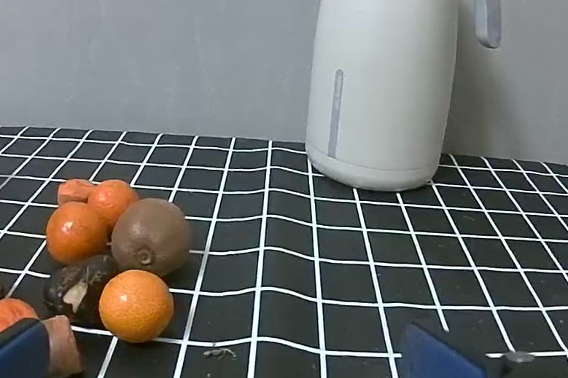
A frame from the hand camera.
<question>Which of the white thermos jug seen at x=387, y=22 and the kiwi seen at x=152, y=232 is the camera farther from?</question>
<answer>The white thermos jug.</answer>
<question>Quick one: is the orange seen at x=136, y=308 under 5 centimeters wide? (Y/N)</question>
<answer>Y.</answer>
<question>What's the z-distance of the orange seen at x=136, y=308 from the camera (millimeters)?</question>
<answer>277 millimeters.</answer>
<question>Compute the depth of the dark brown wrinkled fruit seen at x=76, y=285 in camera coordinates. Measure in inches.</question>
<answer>11.5 inches.</answer>
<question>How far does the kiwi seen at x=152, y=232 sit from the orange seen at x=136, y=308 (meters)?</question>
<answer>0.065 meters.</answer>
